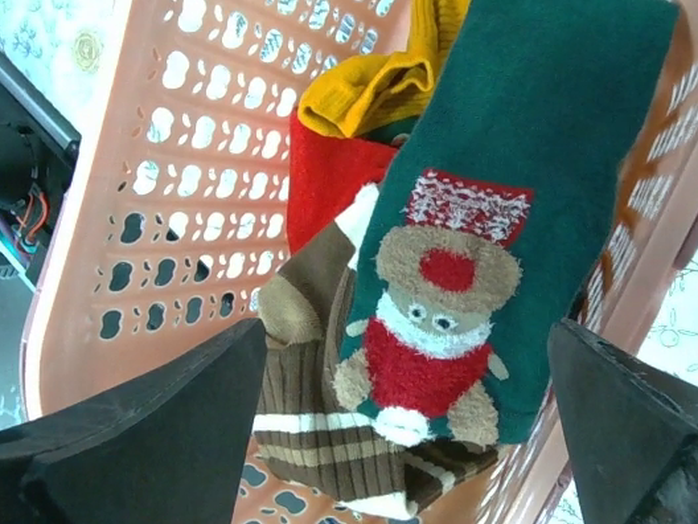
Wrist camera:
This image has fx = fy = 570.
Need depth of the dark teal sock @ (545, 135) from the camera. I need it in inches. 7.4 inches.
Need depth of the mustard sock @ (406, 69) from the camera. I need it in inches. 9.8 inches.
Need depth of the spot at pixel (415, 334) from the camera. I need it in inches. 7.5 inches.
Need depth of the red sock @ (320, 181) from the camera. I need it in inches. 10.8 inches.
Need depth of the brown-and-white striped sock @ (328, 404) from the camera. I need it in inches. 8.9 inches.
